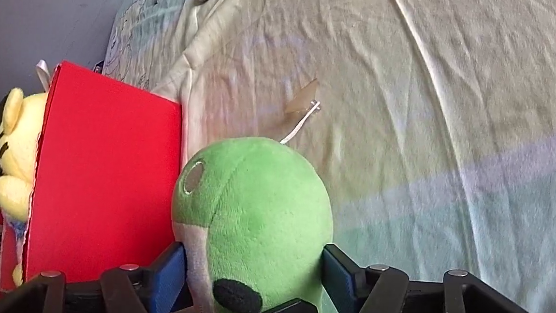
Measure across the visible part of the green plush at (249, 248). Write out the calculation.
Physical size ~ 5.0 cm
Edges: (185, 250), (323, 246)
Apparent size = sqrt((323 - 185)**2 + (250 - 246)**2) = 138 px
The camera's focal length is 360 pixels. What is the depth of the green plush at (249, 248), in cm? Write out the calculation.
Distance = focal length * physical size / apparent size = 360 * 5.0 / 138 = 13.0 cm
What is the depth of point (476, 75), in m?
0.140
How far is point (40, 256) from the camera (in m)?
0.203
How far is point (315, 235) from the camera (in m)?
0.127
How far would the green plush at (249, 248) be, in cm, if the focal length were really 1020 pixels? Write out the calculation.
Distance = focal length * physical size / apparent size = 1020 * 5.0 / 138 = 37.0 cm
